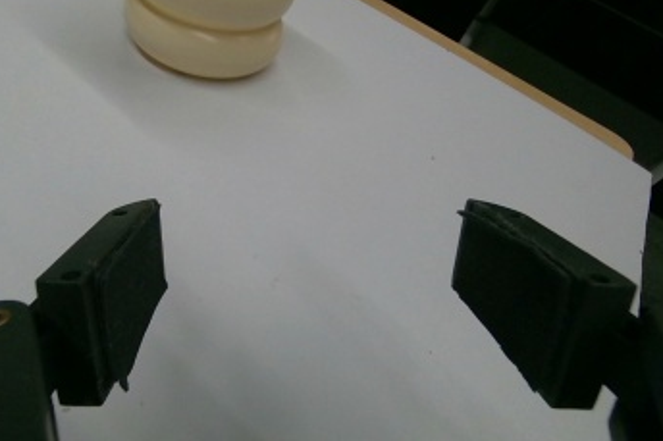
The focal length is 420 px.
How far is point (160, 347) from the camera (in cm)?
15.0
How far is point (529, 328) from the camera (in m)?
0.077
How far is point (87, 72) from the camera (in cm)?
24.0
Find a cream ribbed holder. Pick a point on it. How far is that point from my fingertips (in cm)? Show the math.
Where the fingertips would meet: at (306, 234), depth ≈ 11.2 cm
Cream ribbed holder: at (203, 22), depth ≈ 23.1 cm
Ahead = object depth - fingertip depth = 23.1 - 11.2 = 11.9 cm
Right of the fingertips ≈ -4.7 cm
Down from the fingertips ≈ -11.0 cm
Total distance = sqrt(ahead^2 + right^2 + down^2) = sqrt(11.9^2 + (-4.7)^2 + (-11.0)^2) = 16.9 cm
